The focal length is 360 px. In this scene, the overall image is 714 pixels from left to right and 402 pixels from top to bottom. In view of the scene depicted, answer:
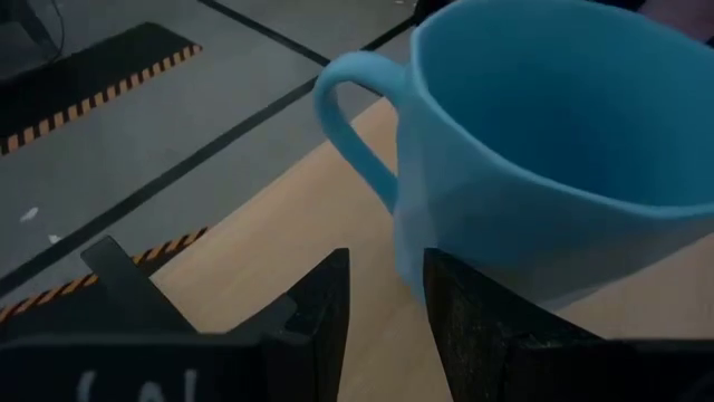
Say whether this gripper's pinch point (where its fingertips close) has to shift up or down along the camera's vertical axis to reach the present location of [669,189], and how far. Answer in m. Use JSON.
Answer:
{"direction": "up", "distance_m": 0.024}

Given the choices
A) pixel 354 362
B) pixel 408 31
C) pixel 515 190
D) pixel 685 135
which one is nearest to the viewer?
pixel 515 190

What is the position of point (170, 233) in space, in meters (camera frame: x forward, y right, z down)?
(1.304, -0.686, 0.106)

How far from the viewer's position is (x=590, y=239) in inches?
3.12

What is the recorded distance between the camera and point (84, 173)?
1463mm

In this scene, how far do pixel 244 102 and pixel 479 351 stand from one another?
1.870 m

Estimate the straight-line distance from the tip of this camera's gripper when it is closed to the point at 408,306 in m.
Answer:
0.048

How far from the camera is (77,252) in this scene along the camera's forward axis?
1.249m

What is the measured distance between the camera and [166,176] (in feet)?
4.803

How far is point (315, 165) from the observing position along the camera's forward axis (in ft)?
0.644

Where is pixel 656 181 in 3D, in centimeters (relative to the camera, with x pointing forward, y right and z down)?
(11.1, 9.2, -0.7)

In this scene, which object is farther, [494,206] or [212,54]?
[212,54]

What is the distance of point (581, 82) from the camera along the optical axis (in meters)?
0.126

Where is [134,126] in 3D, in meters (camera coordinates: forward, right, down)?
(1.636, -1.027, -0.356)

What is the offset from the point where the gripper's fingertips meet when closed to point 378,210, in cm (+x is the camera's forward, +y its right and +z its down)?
(6.9, -0.1, -1.6)

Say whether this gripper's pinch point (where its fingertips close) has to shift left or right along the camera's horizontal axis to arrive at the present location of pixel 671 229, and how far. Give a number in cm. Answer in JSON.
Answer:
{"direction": "right", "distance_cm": 5.4}

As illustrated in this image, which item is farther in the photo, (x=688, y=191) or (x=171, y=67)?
(x=171, y=67)

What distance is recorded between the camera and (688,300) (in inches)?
6.16

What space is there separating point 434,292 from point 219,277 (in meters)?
0.100

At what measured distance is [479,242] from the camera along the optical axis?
3.75 inches

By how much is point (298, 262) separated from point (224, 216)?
1.291 meters

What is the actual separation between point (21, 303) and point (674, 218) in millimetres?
1591

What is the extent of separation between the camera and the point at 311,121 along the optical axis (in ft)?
5.559

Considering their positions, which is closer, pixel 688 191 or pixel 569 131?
pixel 688 191

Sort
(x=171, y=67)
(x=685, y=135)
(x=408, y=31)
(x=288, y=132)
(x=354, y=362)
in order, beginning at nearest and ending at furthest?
(x=685, y=135)
(x=354, y=362)
(x=288, y=132)
(x=171, y=67)
(x=408, y=31)

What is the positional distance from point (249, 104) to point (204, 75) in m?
0.363

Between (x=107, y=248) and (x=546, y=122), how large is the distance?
0.556 ft
